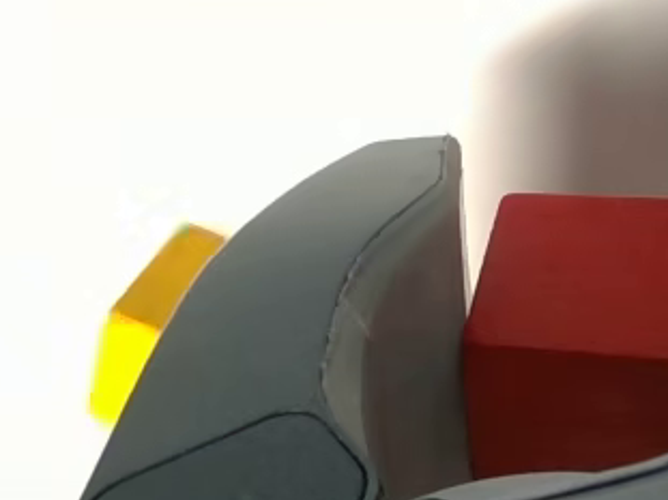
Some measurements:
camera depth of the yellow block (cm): 19.6
